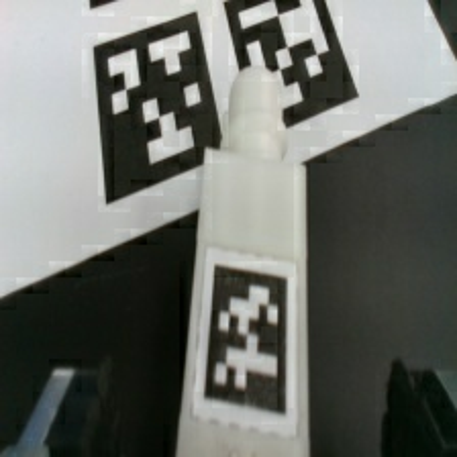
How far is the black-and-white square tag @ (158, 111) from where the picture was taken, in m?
0.137m
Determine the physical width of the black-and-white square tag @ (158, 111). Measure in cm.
4.8cm
